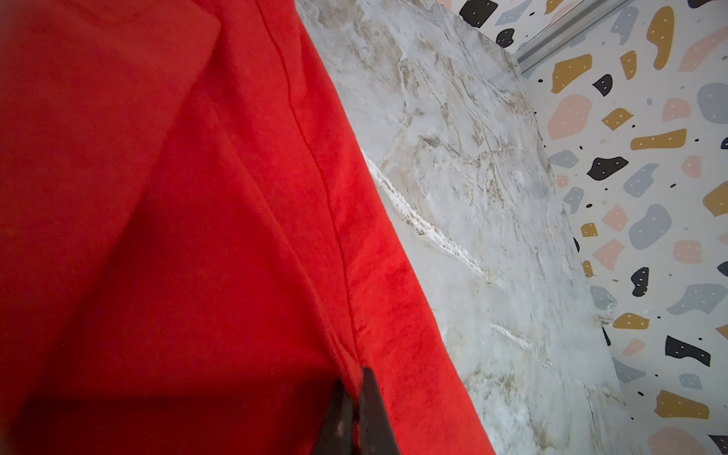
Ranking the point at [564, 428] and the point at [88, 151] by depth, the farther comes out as the point at [564, 428].
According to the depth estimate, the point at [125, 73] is 7 cm from the camera.
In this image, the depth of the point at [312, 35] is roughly 14 cm.
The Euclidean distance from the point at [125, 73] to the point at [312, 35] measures 10 cm.
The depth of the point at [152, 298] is 6 cm.
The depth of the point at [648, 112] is 34 cm.
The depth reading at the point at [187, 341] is 7 cm.
